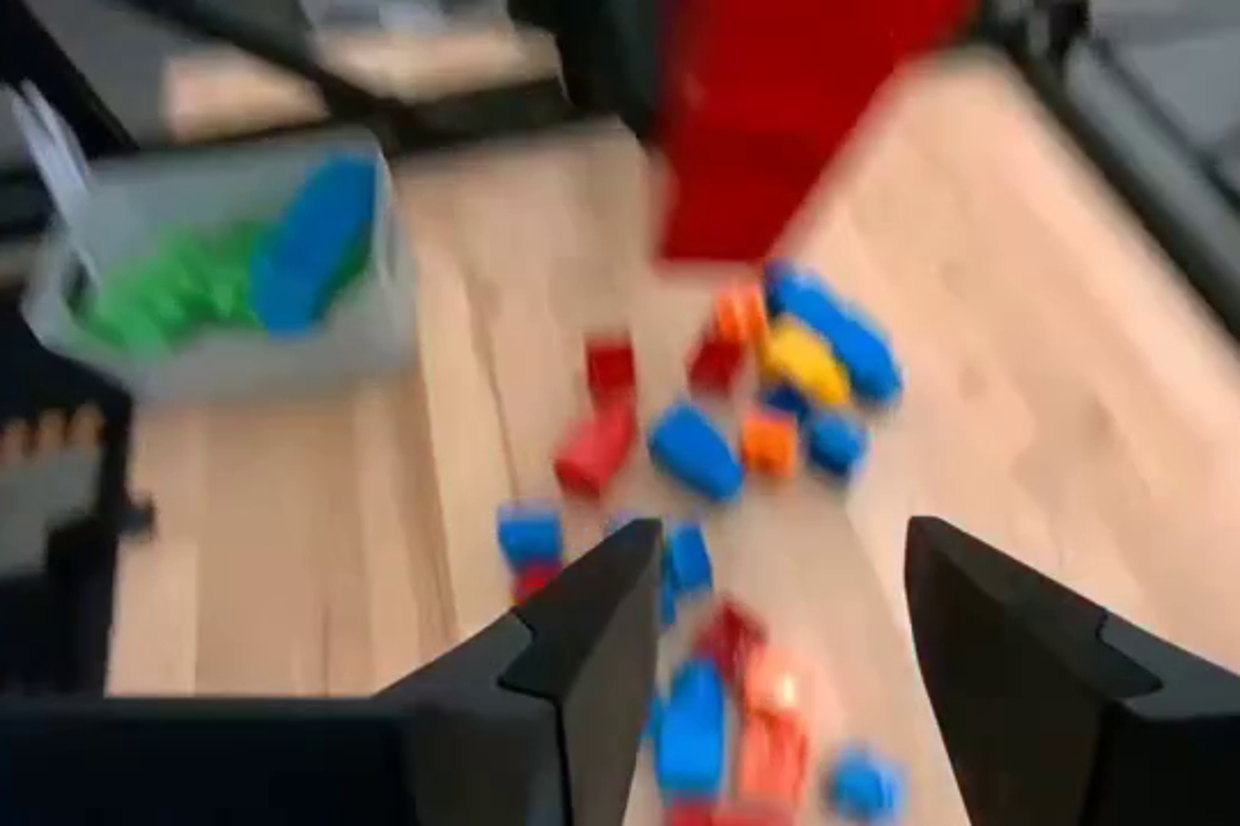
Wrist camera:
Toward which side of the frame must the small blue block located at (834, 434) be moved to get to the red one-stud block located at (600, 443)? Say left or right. Left.
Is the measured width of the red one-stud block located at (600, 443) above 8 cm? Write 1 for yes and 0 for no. 0
